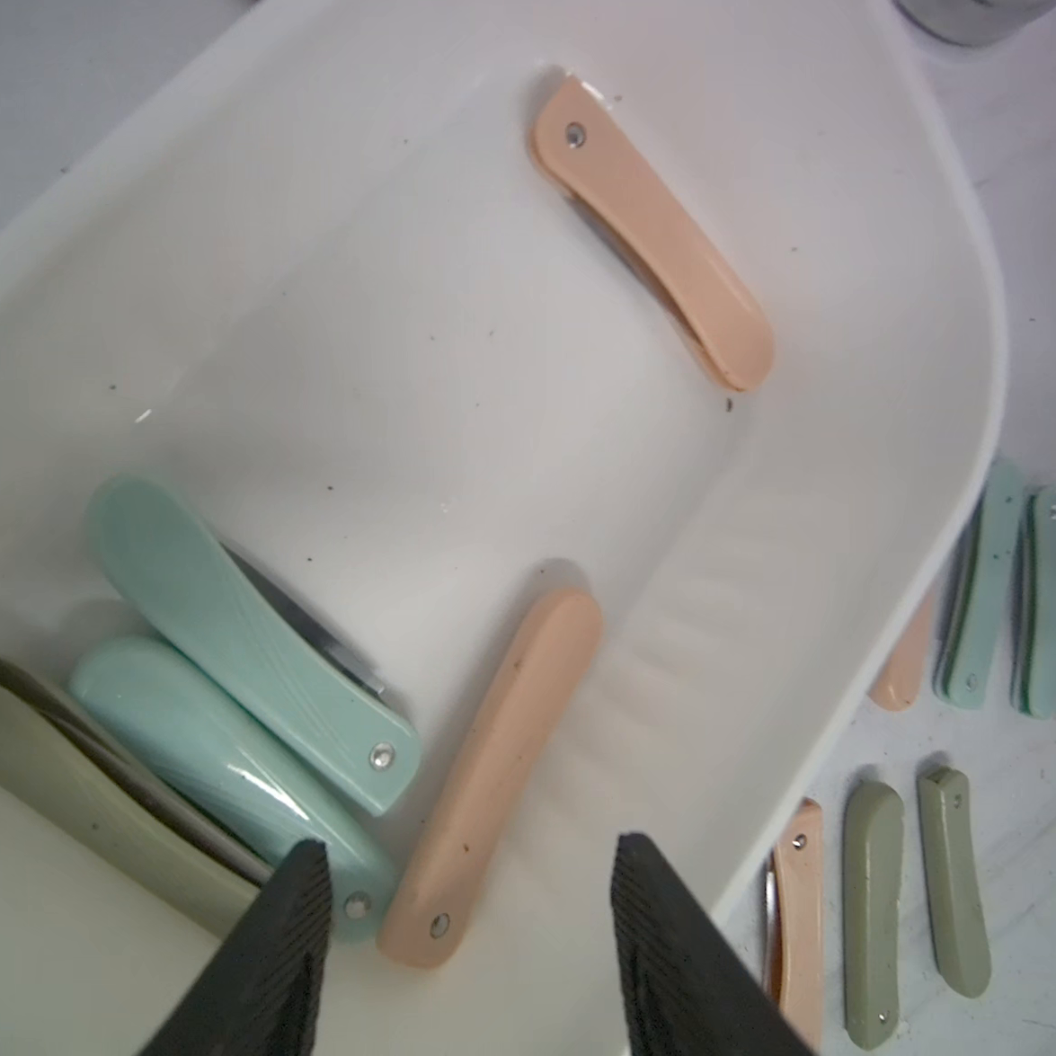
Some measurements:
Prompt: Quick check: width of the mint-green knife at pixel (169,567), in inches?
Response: 0.8

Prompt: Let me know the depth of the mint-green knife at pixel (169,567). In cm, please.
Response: 13.3

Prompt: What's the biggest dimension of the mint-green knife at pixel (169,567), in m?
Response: 0.098

